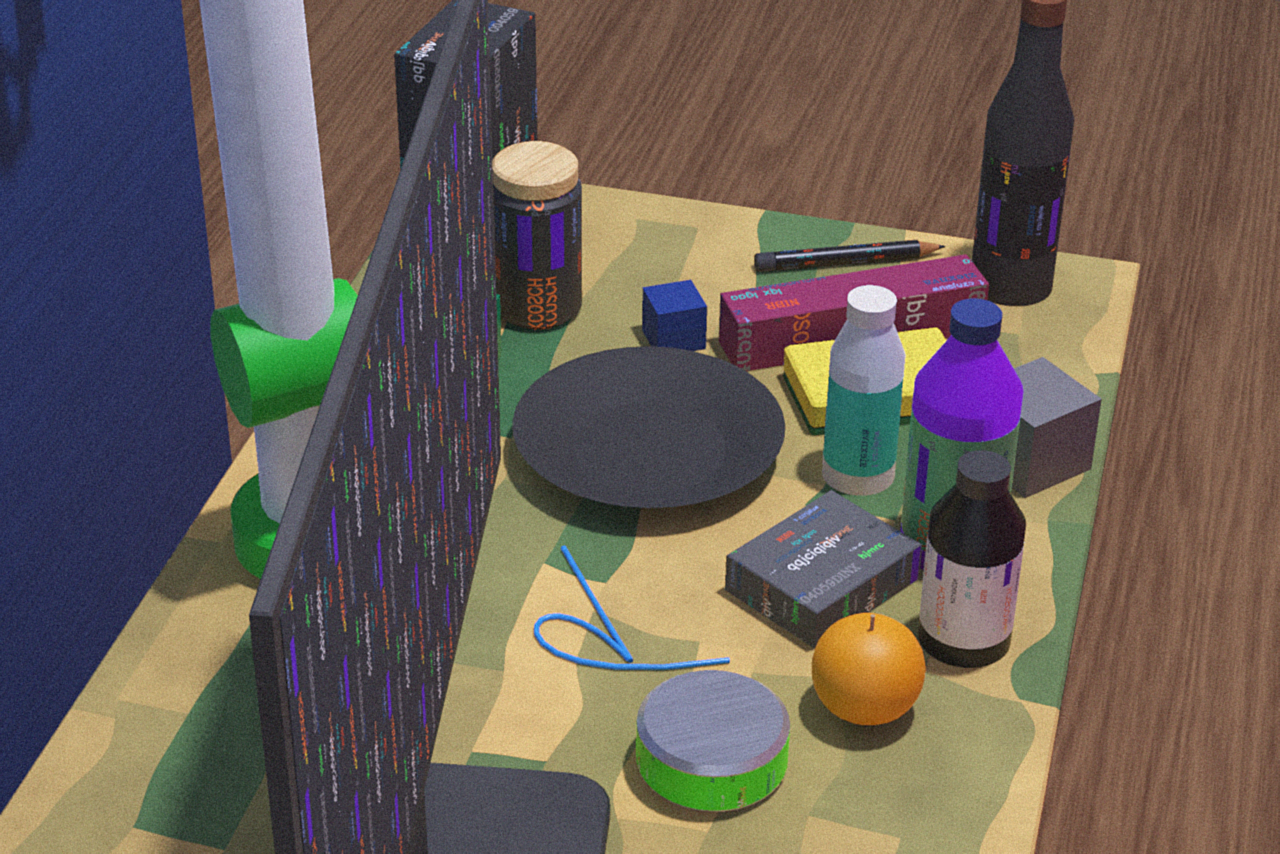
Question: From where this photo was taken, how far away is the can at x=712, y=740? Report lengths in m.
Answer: Somewhere near 1.34m.

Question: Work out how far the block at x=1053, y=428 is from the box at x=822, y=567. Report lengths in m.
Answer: Approximately 0.19m.

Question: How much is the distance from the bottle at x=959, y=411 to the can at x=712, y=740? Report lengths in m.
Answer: Looks like 0.25m.

